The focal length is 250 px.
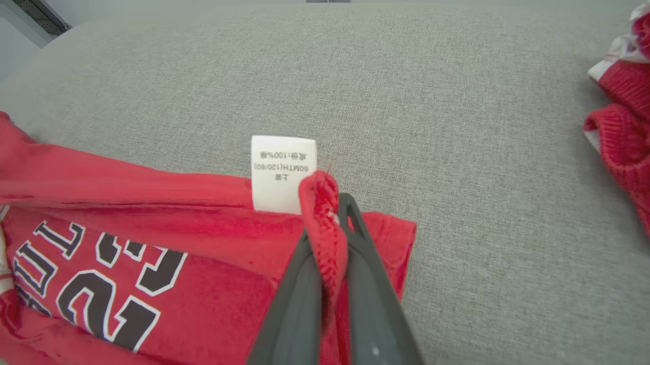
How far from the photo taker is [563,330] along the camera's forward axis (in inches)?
4.60

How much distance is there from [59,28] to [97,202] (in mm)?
1278

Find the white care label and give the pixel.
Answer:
(284,172)

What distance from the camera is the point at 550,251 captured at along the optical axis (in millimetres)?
133

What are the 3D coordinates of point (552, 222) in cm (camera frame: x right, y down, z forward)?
(13.1, 2.4, 13.9)

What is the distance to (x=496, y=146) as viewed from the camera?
16.7 cm

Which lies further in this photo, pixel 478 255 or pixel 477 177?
pixel 477 177

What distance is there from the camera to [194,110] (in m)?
0.23

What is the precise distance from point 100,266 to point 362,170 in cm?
19.6

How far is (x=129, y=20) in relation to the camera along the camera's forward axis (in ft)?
1.29

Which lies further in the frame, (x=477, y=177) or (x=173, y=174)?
(x=173, y=174)

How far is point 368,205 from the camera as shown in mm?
161

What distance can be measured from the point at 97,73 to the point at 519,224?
46.7 centimetres

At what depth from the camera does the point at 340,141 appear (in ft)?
0.61

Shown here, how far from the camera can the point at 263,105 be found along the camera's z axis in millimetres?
219

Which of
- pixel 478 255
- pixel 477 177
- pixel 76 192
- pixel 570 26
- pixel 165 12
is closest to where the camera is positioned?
pixel 478 255

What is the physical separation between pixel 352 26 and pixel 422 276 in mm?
255

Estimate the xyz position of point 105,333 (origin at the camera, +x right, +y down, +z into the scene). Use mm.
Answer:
(-134, 94, 146)
